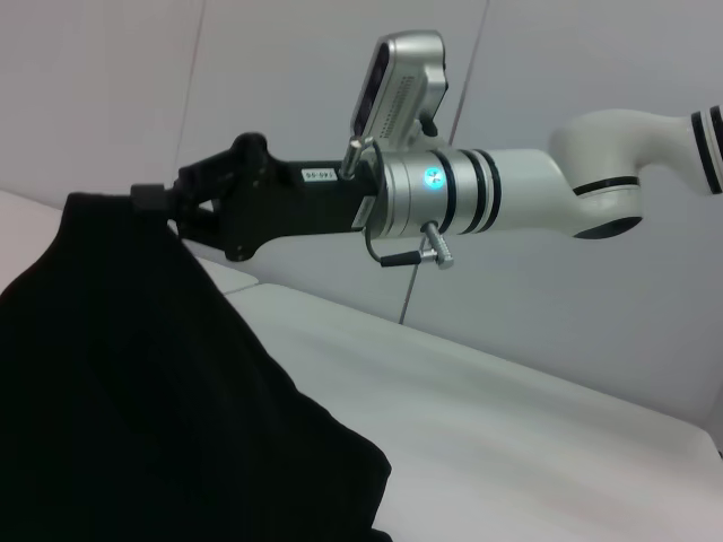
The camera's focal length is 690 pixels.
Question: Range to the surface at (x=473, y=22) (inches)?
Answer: 31.4 inches

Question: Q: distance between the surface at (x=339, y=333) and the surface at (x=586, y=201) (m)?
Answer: 0.352 meters

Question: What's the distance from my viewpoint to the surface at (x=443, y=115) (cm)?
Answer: 82.8 centimeters

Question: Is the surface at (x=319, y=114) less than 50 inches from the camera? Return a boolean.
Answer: True

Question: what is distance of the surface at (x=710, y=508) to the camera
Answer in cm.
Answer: 57.0 centimeters

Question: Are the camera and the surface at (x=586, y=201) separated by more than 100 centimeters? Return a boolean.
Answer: False

